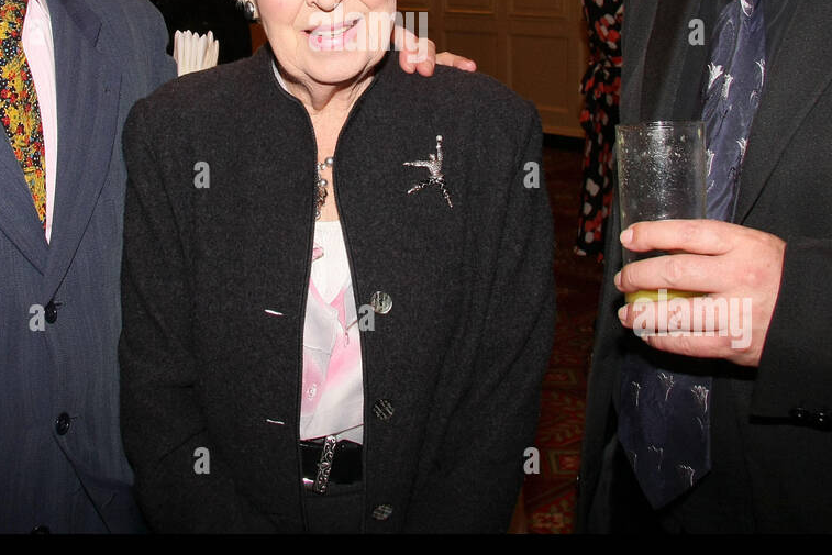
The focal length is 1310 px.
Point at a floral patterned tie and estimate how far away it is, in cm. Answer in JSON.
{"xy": [15, 89], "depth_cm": 114.6}
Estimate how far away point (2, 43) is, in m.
1.16
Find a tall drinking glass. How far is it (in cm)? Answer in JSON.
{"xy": [659, 180], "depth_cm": 95.3}
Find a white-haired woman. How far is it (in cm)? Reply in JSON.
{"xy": [326, 224], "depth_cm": 115.3}
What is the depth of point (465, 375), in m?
1.14
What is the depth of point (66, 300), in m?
1.11
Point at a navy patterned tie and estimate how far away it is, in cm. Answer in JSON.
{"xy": [729, 120], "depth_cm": 107.4}
